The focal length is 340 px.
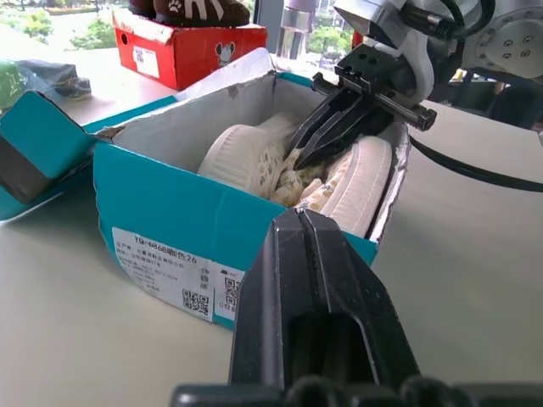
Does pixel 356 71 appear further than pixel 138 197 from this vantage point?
Yes

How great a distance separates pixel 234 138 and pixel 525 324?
0.750 ft

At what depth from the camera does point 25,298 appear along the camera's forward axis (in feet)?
0.58

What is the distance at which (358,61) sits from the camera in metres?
0.23

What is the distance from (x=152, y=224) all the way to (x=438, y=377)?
0.17 metres

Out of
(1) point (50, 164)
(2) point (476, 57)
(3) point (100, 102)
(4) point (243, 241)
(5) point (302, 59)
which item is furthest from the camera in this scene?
(5) point (302, 59)

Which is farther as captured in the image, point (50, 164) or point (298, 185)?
point (298, 185)

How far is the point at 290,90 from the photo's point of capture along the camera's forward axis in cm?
30.3

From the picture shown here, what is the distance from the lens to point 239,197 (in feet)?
0.44

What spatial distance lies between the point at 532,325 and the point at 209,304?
0.706 feet

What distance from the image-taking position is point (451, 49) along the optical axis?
9.80 inches

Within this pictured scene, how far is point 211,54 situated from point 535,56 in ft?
1.33

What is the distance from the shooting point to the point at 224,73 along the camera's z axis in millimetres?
305

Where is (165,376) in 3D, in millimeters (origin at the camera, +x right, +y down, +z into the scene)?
(-49, 80, 156)

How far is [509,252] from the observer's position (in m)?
0.29

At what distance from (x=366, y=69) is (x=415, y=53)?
3.4 cm

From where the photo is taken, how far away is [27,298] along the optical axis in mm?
177

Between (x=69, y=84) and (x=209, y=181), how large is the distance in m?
0.36

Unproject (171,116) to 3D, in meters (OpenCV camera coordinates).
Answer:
(-0.059, -0.053, 0.198)

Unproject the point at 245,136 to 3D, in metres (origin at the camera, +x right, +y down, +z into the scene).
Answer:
(-0.016, -0.044, 0.211)

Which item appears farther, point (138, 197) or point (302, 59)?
point (302, 59)

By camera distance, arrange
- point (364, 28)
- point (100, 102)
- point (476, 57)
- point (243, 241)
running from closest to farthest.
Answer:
point (243, 241), point (364, 28), point (476, 57), point (100, 102)

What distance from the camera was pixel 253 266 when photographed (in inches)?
2.84
